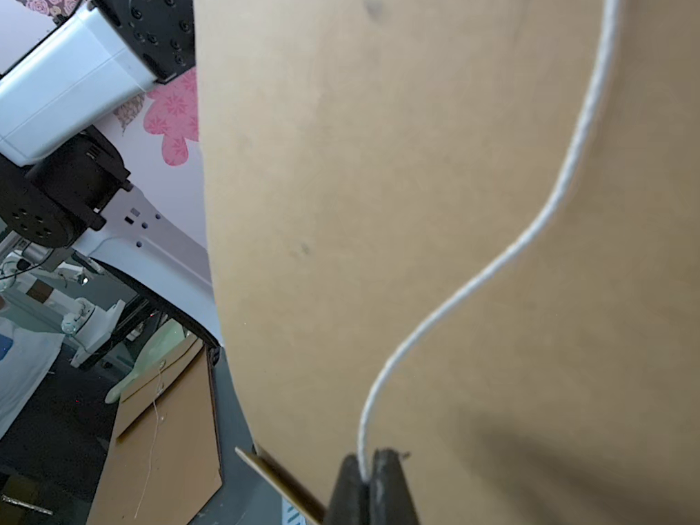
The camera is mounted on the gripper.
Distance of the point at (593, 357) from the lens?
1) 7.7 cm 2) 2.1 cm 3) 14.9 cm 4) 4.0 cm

1) 7.7 cm

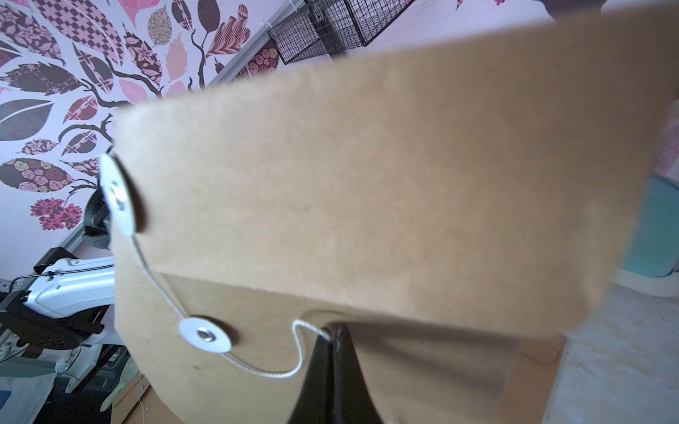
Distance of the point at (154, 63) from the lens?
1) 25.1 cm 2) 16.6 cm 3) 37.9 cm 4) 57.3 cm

4) 57.3 cm

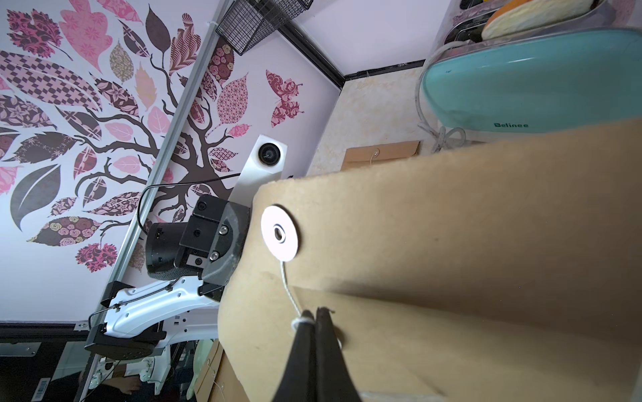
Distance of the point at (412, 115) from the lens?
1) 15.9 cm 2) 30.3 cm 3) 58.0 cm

3) 58.0 cm

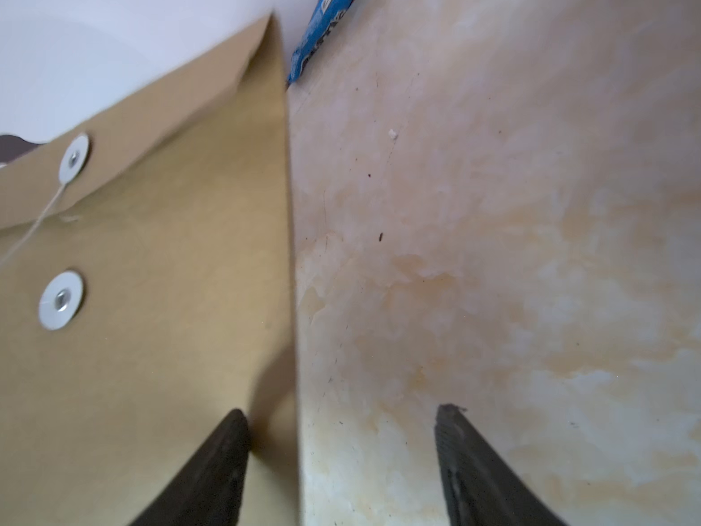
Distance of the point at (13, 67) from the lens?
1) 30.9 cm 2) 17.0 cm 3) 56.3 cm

1) 30.9 cm

